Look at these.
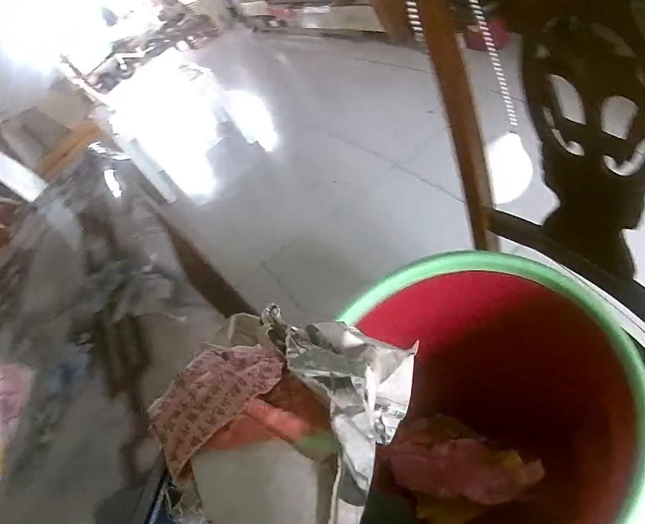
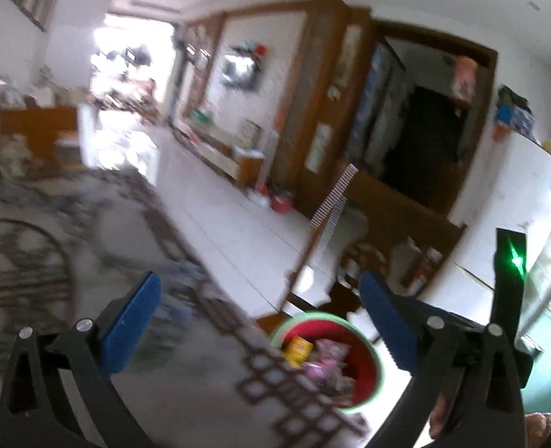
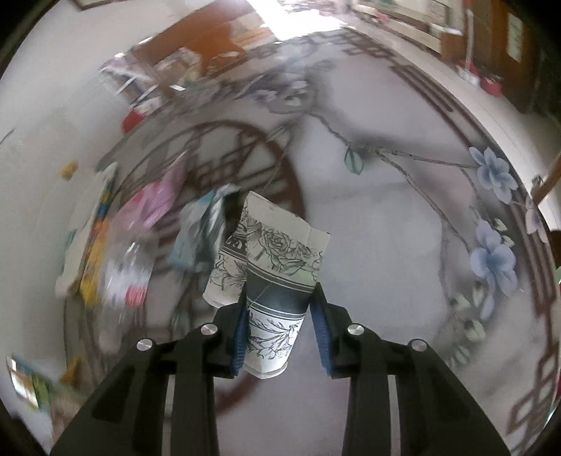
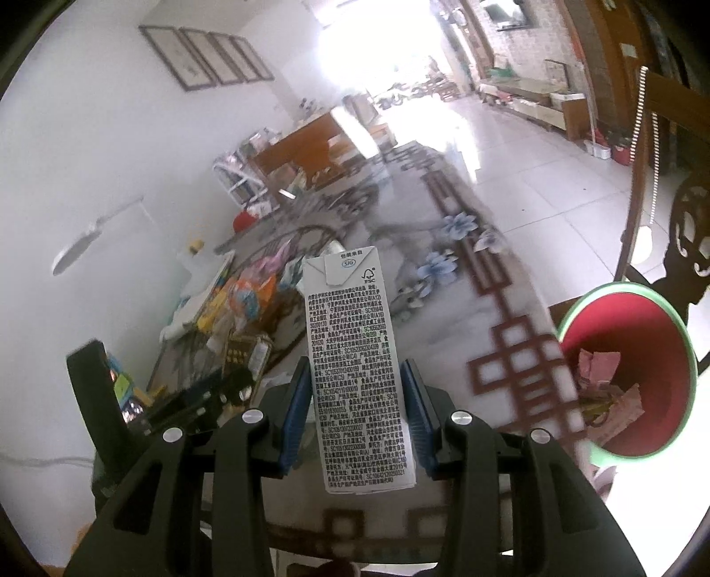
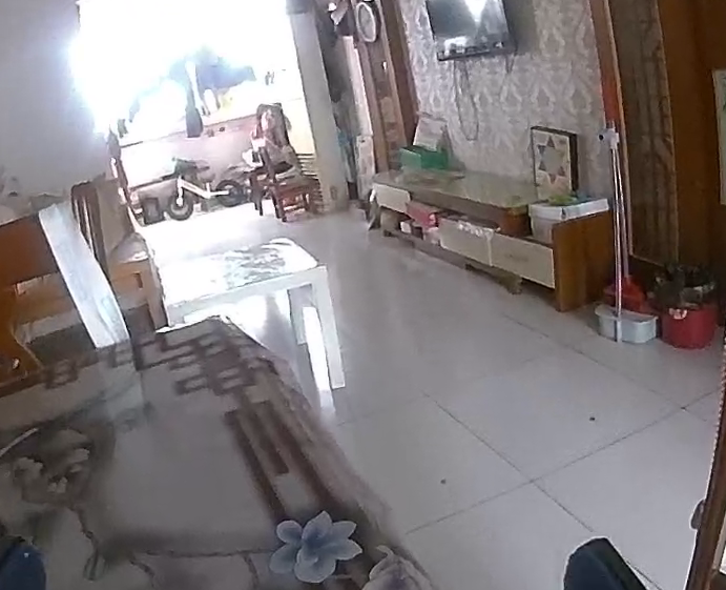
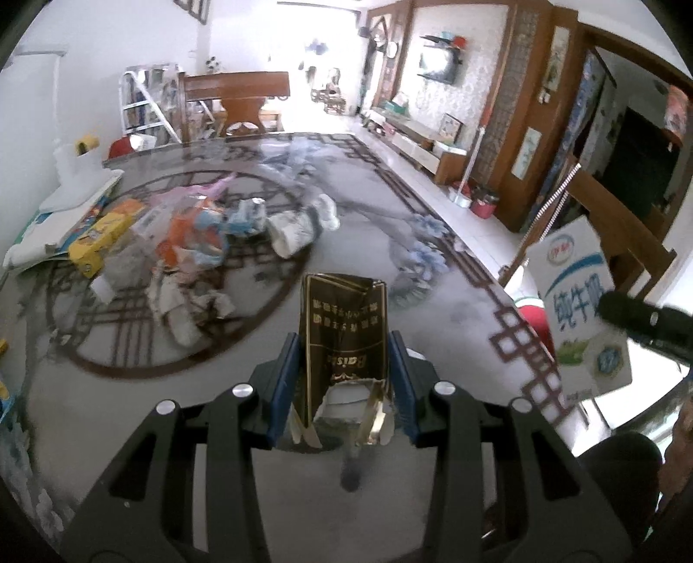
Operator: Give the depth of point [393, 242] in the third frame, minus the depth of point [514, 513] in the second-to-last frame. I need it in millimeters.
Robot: -1359 mm
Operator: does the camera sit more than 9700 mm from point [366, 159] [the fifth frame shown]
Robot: no
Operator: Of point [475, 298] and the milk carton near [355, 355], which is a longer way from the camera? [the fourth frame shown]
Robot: point [475, 298]
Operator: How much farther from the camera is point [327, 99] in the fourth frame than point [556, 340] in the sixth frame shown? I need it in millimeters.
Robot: 2885 mm
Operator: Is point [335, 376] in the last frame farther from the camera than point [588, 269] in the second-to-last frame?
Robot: no
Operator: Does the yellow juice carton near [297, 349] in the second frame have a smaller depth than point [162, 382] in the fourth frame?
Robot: yes
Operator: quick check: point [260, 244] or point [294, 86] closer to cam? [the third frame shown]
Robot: point [260, 244]
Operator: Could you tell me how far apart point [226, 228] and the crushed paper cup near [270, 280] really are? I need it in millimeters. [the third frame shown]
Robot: 110 mm
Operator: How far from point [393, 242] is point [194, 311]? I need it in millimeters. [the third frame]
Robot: 181 mm
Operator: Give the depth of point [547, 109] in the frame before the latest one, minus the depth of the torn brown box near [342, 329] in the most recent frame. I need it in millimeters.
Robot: 2845 mm
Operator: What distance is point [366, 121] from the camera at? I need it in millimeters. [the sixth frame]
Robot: 3787 mm
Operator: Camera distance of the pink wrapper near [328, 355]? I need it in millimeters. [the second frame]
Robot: 486 mm
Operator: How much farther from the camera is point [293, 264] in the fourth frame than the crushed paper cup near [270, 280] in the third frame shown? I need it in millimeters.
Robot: 364 mm
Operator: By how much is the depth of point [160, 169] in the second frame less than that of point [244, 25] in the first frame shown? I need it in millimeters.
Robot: 1386 mm
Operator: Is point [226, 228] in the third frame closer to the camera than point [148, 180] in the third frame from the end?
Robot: yes
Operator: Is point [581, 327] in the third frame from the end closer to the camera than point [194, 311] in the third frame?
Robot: no
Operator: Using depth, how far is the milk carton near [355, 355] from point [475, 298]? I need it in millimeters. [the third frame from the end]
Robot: 220 mm
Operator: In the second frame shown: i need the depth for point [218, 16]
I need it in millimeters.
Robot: 3021 mm
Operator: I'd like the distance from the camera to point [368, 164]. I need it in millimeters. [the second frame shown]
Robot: 3041 mm
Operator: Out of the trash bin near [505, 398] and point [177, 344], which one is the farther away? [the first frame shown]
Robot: the trash bin near [505, 398]
